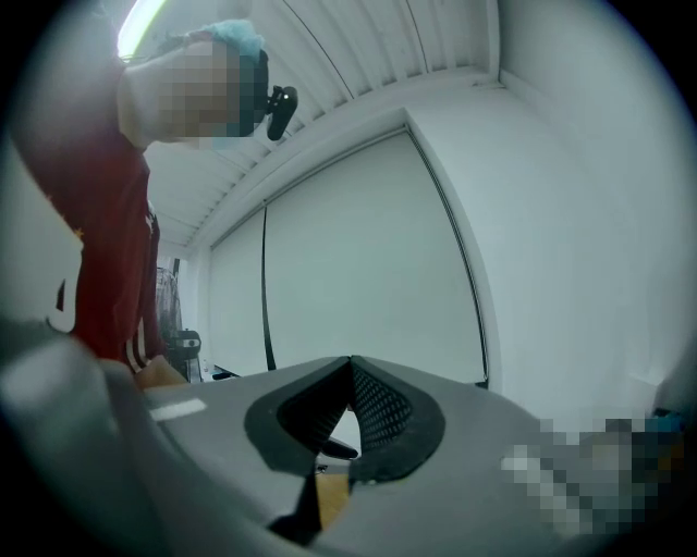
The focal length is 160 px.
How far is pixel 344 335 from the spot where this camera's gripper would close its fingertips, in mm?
1072

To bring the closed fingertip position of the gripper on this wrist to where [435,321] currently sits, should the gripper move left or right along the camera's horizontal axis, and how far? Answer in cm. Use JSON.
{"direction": "right", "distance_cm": 48.9}

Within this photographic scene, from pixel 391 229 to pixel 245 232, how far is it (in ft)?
6.585

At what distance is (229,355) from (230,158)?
100.10 inches

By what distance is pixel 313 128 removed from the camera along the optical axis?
4.140ft

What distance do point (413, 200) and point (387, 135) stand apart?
2.463 ft

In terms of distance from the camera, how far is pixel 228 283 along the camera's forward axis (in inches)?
81.80

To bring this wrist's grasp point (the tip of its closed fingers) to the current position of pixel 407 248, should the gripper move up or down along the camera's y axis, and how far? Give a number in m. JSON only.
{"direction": "up", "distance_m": 0.226}

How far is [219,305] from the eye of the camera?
214.8cm

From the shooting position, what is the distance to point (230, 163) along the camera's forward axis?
149.0 cm

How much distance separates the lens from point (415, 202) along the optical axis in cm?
101.9

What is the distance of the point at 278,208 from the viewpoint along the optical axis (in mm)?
1738

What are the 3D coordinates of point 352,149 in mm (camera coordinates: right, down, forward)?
(14, -1186, 1324)

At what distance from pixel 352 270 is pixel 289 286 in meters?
0.651

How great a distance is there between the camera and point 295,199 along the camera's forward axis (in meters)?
1.611

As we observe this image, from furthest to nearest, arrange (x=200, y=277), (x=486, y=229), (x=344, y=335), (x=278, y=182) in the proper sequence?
(x=200, y=277) > (x=278, y=182) > (x=344, y=335) > (x=486, y=229)

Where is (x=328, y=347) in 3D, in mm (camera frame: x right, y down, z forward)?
(-166, 535, 1159)

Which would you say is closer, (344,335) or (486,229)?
(486,229)

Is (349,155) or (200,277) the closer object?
(349,155)

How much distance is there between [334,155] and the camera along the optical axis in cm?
139.8

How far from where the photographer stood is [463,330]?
0.782m

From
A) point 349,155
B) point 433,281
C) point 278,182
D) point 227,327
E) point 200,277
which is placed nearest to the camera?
point 433,281

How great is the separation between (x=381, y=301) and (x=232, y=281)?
6.864ft

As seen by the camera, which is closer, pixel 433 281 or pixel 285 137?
pixel 433 281

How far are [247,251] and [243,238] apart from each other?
0.288 m

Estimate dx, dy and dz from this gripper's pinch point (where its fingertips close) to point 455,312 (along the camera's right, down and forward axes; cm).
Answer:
(59.2, 15.4, 71.1)

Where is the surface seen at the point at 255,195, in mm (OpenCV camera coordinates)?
(-1186, -1003, 1763)
